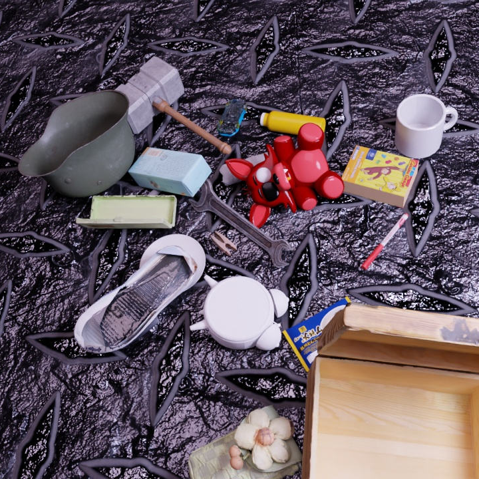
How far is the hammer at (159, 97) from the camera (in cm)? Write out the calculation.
Opposite edges: (155, 56), (223, 153)
Physical size parallel to the image plane ≈ 26.3 cm
Size in the image = √((223 - 155)² + (153 - 56)²) = 118 px
Focal length ≈ 610 px
Depth = focal length · physical size / size in the image = 610 · 26.3 / 118 = 136.0 cm
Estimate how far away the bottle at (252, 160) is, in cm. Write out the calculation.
Opposite edges: (219, 171), (265, 158)
Physical size parallel to the image plane ≈ 10.0 cm
Size in the image = √((265 - 219)² + (171 - 158)²) = 48 px
Depth = focal length · physical size / size in the image = 610 · 10.0 / 48 = 127.1 cm
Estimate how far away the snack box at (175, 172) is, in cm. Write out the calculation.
Opposite edges: (133, 163), (207, 178)
Physical size parallel to the image plane ≈ 15.6 cm
Size in the image = √((207 - 133)² + (178 - 163)²) = 76 px
Depth = focal length · physical size / size in the image = 610 · 15.6 / 76 = 125.2 cm
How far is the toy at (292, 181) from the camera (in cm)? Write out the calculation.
Opposite edges: (229, 172), (323, 132)
Physical size parallel to the image plane ≈ 20.1 cm
Size in the image = √((323 - 229)² + (172 - 132)²) = 102 px
Depth = focal length · physical size / size in the image = 610 · 20.1 / 102 = 120.2 cm
